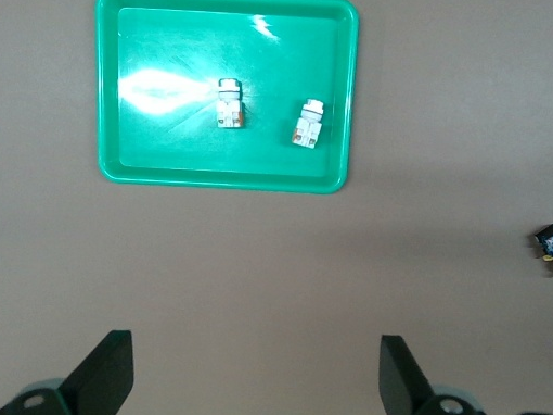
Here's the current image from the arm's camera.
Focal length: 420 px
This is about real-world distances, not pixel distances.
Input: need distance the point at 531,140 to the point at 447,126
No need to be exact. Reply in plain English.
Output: That's roughly 12 cm.
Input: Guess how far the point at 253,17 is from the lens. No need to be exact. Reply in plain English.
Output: The camera is 55 cm from the point at 253,17.
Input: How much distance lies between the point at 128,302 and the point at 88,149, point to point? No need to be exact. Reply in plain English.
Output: My estimate is 23 cm.
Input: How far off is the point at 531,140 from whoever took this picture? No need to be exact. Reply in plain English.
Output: Maybe 58 cm.
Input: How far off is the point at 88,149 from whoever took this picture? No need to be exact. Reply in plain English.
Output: The point at 88,149 sits about 59 cm away.
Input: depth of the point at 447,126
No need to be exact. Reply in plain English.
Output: Maybe 58 cm.
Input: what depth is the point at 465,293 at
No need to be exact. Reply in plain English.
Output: 63 cm, roughly.
